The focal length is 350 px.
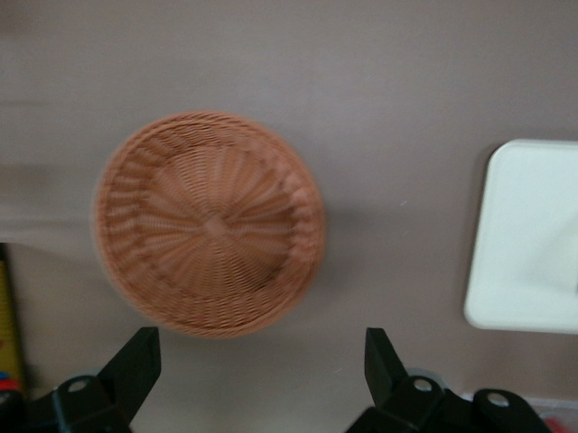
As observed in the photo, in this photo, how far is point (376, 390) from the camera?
0.416ft

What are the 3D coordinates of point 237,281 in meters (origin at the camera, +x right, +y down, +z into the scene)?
(-0.076, 0.086, 0.499)

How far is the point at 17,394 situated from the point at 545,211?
577mm

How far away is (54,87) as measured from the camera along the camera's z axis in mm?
464

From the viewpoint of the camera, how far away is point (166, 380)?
55.4 centimetres

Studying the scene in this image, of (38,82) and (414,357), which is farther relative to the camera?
(414,357)

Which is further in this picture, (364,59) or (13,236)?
(13,236)

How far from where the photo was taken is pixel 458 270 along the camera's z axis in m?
0.503

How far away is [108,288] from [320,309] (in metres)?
0.318

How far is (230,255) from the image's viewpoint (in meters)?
0.492

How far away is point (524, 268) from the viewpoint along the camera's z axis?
0.497 metres

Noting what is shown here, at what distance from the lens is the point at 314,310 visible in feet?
1.710

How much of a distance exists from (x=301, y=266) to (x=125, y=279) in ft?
0.774

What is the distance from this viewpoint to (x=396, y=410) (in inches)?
3.57

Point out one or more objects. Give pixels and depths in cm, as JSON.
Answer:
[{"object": "basket", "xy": [210, 224], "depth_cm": 48.3}, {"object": "tray", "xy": [529, 235], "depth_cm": 48.7}]

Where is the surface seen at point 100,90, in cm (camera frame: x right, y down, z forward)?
(-25.4, -17.4, 46.3)

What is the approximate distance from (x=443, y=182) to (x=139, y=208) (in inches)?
16.47

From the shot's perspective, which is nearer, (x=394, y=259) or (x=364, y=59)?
(x=364, y=59)
